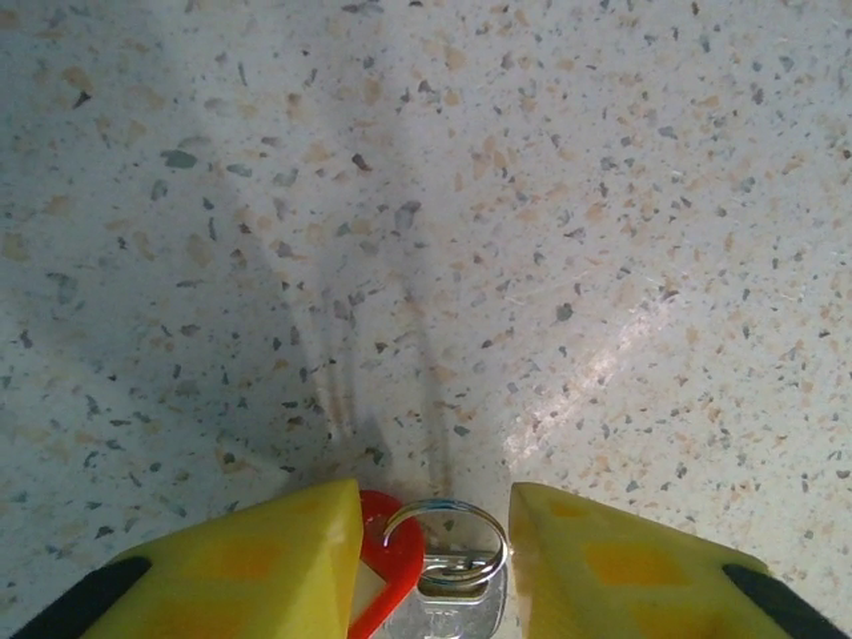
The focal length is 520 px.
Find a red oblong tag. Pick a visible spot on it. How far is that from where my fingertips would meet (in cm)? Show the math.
Where the fingertips would meet: pixel (432, 509), depth ≈ 9.3 cm
Red oblong tag: pixel (397, 562), depth ≈ 9.5 cm
Ahead = object depth - fingertip depth = 9.5 - 9.3 = 0.2 cm
Right of the fingertips ≈ -0.7 cm
Down from the fingertips ≈ 1.1 cm
Straight-line distance = √(ahead² + right² + down²) = √(0.2² + (-0.7)² + 1.1²) = 1.3 cm
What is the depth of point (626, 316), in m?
0.106
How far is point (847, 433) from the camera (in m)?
0.123
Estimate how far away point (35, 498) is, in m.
0.084
